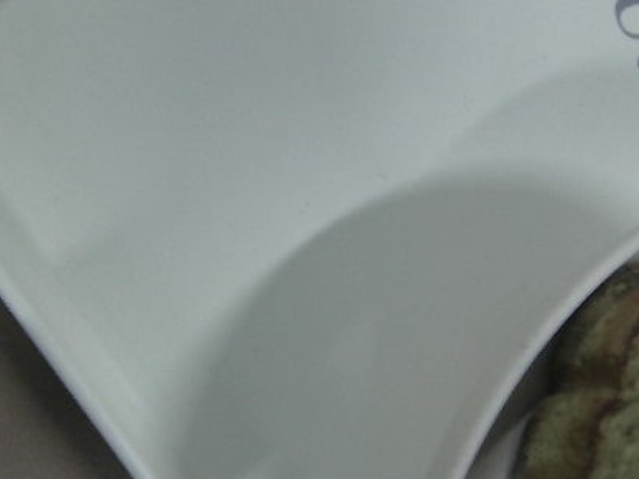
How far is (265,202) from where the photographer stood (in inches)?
6.77

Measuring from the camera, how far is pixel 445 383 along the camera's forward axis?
0.622ft

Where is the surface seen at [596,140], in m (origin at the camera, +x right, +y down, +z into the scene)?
(0.081, -0.029, 0.211)

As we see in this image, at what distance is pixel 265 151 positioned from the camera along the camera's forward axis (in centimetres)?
17.2

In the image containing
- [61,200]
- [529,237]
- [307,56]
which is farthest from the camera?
[529,237]

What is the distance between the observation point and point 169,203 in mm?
163

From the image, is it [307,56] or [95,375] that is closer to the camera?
[95,375]

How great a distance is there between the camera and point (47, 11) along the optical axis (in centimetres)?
15.5

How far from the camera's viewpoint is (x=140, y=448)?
0.521 ft

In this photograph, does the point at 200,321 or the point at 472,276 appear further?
the point at 472,276

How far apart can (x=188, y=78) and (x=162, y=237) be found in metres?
0.036

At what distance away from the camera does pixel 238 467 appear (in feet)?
0.550

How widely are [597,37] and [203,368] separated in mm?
146

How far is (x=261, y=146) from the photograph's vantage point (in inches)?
6.77

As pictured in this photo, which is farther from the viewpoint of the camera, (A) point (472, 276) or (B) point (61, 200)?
(A) point (472, 276)

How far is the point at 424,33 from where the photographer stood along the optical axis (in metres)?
0.190

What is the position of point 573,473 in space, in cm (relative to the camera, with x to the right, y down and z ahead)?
(5.5, 5.0, 15.1)

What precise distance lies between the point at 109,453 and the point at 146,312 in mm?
32

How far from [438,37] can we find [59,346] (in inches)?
4.73

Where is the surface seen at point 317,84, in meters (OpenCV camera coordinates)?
(0.000, -0.037, 0.178)

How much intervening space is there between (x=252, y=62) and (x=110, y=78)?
0.106 ft

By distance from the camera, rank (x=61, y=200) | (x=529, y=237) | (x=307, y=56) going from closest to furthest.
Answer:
(x=61, y=200)
(x=307, y=56)
(x=529, y=237)

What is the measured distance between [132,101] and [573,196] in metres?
0.124
